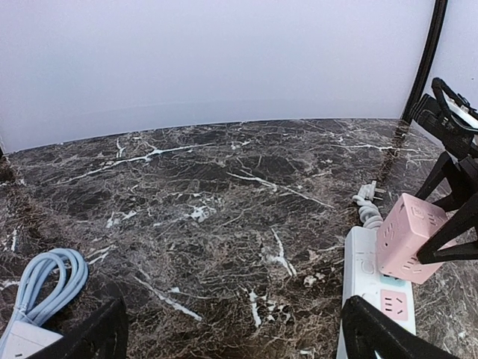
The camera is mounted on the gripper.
If a tool sits on the left side of the white power strip located at (390, 295) in the camera's view and pushes it sideways, will the white power strip located at (390, 295) move away from the gripper?
(1) no (2) yes
2
If you were moving the white power strip located at (390, 295) instead, would you move it left or right, as the camera sees it, to put it dead centre?
(1) left (2) right
1
If a horizontal line sweeps up the photo from its bottom edge, which would it touch first, the white power strip located at (390, 295) or the plug located at (367, 191)?
(1) the plug (2) the white power strip
2
A laser rangefinder at the camera fires one pulse that strikes both the white power strip located at (390, 295) and the plug located at (367, 191). Does the reflection off the white power strip located at (390, 295) come back later?
(1) yes (2) no
2
